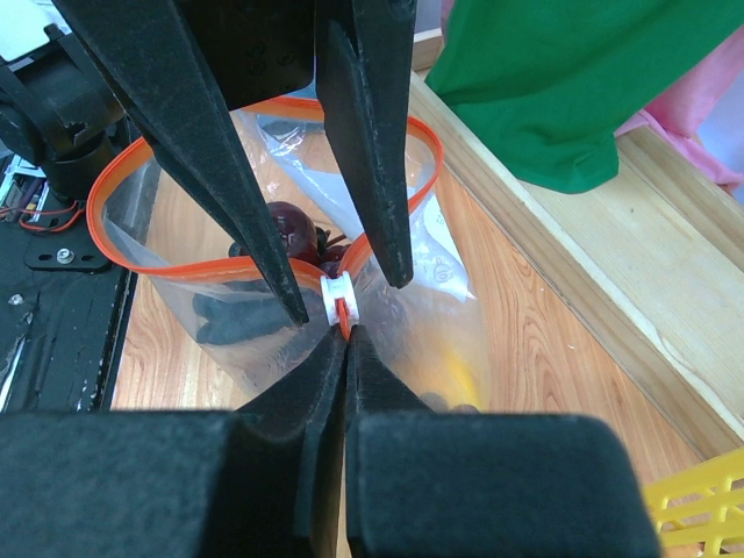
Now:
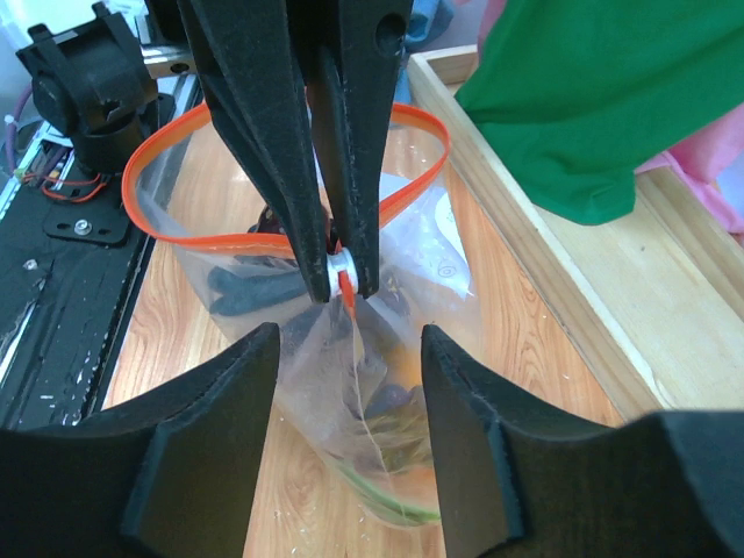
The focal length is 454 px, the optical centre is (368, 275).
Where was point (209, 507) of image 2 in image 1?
on the gripper
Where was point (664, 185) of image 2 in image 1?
[645, 144]
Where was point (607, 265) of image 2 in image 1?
[598, 231]
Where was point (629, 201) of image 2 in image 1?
[613, 165]
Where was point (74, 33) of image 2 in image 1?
[30, 59]
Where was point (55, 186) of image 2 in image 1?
[32, 218]
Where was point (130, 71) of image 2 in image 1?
[92, 91]
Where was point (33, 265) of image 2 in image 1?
[18, 300]
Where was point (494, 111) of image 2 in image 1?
[466, 90]
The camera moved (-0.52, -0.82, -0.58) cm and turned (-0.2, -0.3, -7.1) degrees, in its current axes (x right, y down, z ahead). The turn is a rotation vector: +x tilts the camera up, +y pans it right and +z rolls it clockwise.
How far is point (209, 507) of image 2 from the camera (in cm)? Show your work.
In image 1: it moves with the camera, so can't triangulate
Depth by eye ~ 8.5 cm
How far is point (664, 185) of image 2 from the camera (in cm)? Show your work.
In image 1: (645, 144)
Lens distortion: small
With the camera's turn undone = (645, 144) rotated by (0.2, 0.3, 7.1) degrees = (663, 177)
Shift in y = 177 - 185 = -8 px, too small to triangulate
Depth by eye ~ 55.3 cm
